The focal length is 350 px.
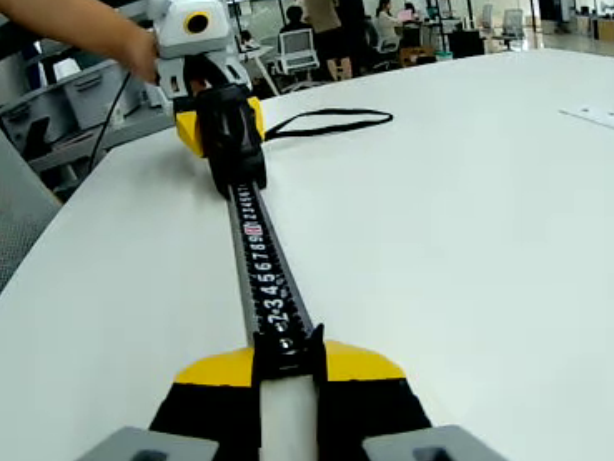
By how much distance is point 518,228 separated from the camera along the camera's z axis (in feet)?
0.56

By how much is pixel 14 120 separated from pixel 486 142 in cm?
160.0

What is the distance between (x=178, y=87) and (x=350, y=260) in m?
0.26

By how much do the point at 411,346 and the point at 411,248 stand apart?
64 mm

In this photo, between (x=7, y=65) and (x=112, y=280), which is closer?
(x=112, y=280)

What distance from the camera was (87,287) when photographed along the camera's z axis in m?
0.20

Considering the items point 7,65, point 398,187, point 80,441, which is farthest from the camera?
point 7,65

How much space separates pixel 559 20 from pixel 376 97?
6.67 meters

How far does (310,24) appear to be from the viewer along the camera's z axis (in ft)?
12.36

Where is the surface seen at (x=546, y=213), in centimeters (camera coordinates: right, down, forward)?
(14.2, -0.5, 17.4)

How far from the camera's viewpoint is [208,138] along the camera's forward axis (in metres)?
0.27

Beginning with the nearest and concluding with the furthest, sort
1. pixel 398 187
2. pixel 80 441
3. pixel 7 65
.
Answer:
1. pixel 80 441
2. pixel 398 187
3. pixel 7 65

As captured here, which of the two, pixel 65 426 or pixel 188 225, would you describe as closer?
pixel 65 426

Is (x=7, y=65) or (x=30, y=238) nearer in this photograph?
(x=30, y=238)

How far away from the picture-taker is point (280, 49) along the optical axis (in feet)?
13.13

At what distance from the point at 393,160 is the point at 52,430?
11.53 inches

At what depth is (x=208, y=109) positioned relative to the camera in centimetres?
26.2

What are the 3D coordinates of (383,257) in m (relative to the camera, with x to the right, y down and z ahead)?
(0.040, 0.014, 0.180)

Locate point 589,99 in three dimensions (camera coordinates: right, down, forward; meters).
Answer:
(0.379, -0.154, 0.329)

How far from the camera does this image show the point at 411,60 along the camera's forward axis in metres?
3.95

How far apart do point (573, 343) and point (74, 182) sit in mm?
2000

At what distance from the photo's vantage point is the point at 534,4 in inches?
172.61

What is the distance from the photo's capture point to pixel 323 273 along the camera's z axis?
17.8cm
